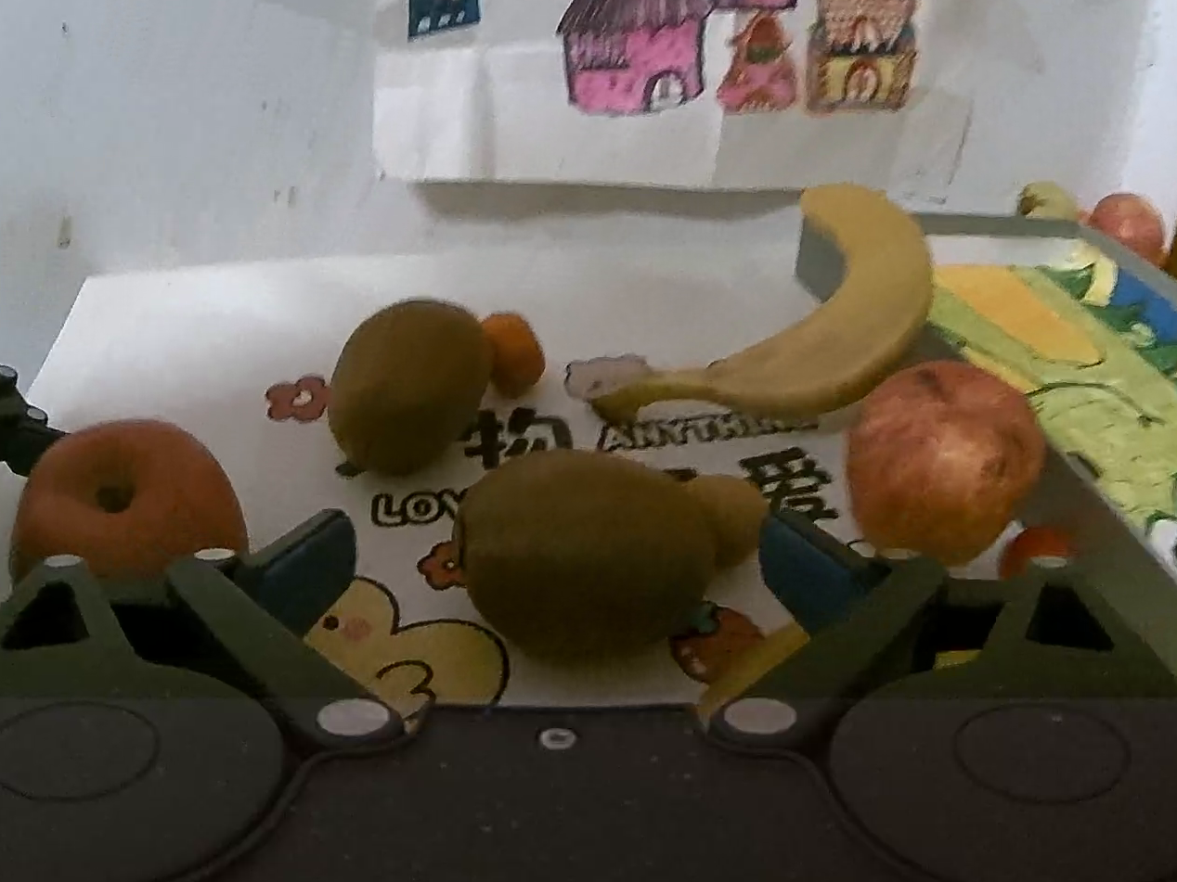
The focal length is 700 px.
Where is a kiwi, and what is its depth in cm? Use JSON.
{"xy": [408, 383], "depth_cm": 21.0}
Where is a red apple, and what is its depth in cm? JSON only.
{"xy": [945, 454], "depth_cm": 16.6}
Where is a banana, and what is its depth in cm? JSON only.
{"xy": [831, 358], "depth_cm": 22.0}
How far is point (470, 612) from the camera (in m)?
0.182
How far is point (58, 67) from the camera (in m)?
0.282
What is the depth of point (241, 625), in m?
0.068
